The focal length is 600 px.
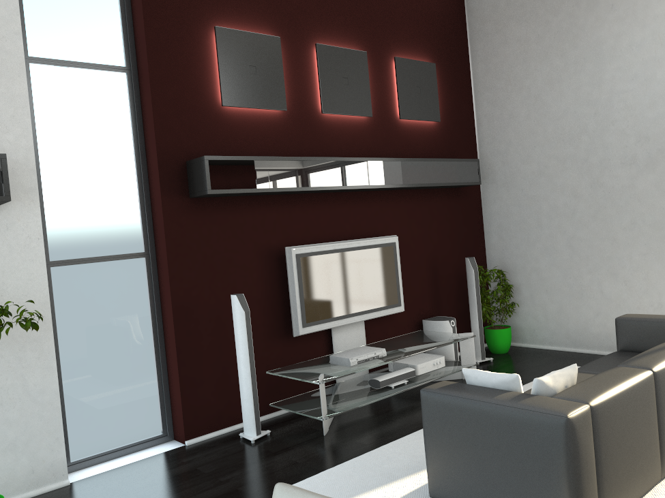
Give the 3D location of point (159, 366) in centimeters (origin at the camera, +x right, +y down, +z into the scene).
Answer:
(-142, 96, 497)

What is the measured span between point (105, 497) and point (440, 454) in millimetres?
2231

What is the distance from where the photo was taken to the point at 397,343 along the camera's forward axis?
6.04m

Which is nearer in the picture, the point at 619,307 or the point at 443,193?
the point at 619,307

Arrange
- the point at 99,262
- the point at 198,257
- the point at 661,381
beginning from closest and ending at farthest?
the point at 661,381, the point at 99,262, the point at 198,257

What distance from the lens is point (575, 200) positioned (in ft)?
21.8

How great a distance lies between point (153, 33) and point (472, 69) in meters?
4.17

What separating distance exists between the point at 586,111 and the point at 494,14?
170 centimetres

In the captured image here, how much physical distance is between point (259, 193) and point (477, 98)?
11.9 ft

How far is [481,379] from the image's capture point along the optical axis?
342 cm

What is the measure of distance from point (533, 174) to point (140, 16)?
4.54 meters

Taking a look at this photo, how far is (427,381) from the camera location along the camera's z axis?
5.59m

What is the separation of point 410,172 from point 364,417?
101 inches

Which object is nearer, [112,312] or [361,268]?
[112,312]

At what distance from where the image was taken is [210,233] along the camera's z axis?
200 inches

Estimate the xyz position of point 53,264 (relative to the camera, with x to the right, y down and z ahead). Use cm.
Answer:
(-206, 12, 446)

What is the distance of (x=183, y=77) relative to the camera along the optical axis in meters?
4.96

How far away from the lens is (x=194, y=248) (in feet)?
16.3

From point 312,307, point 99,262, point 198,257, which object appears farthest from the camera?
point 312,307

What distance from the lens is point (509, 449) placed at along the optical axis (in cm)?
302

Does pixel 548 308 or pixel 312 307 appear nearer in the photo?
pixel 312 307

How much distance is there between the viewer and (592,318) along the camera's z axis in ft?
21.7

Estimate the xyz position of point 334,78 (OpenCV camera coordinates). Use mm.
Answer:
(20, -1685, 5966)
